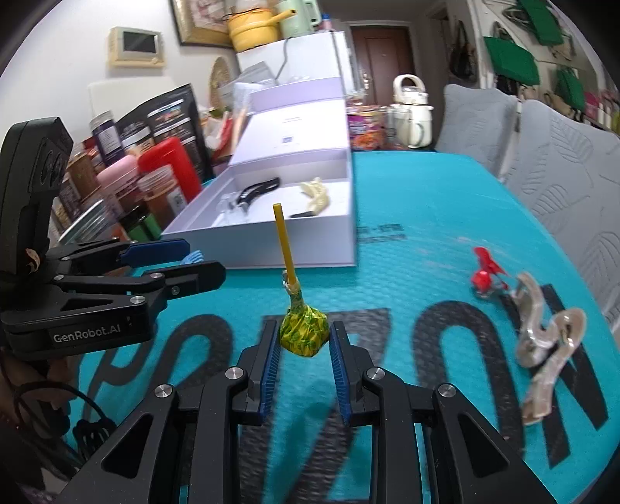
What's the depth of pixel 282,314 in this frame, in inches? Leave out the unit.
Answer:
8.1
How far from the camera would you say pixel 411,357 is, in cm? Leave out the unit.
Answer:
15.3
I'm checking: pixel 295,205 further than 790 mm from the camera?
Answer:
No.
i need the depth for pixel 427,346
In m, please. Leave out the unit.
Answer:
0.156
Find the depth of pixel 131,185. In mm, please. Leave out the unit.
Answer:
362
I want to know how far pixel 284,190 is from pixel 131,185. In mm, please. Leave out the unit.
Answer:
310
